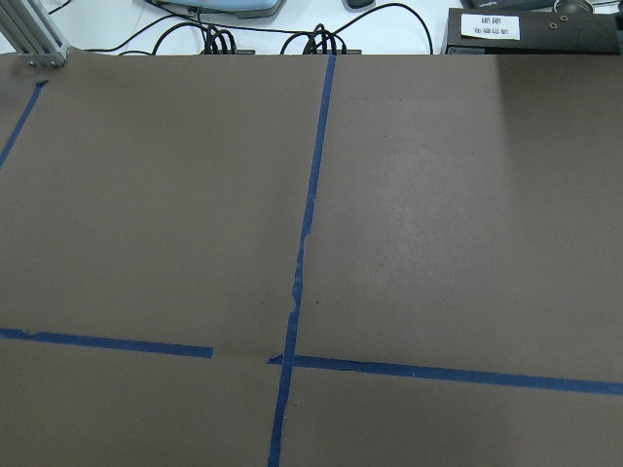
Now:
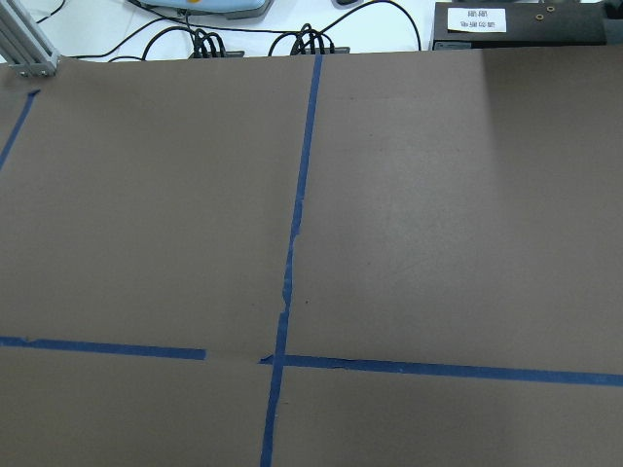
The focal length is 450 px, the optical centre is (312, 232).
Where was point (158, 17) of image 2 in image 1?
[168, 13]
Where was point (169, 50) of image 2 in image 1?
[180, 45]
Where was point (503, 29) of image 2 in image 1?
[517, 37]
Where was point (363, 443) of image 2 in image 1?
[373, 447]
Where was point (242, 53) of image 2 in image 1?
[253, 51]
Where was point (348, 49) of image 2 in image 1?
[359, 51]
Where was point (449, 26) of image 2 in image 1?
[462, 32]
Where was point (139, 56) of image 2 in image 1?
[149, 51]
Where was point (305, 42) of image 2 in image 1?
[317, 43]
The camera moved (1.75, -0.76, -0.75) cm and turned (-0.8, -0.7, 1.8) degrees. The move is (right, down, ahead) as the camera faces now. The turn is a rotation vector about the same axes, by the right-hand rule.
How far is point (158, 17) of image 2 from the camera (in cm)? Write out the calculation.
Same point in image 1: (168, 13)
Lens distortion: small
With the camera's turn undone = (168, 13) rotated by (0.8, 0.7, -1.8) degrees = (166, 11)
Disparity in x = 166 - 158 = 8 px, too small to triangulate
Estimated depth: about 84.4 cm
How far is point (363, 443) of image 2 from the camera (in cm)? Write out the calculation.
Same point in image 1: (373, 447)
Lens distortion: small
With the camera's turn undone = (373, 447) rotated by (0.8, 0.7, -1.8) degrees = (385, 438)
Disparity in x = 385 - 363 = 22 px
Pixels from centre = 385 - 312 = 73 px
Depth = (focal length * move right - pixels from centre * move ahead) / disparity = (450 * 1.75 - 73 * (-0.75)) / 22 = (787.5 - (-54.75)) / 22 = 842.25 / 22 = 38.3 cm
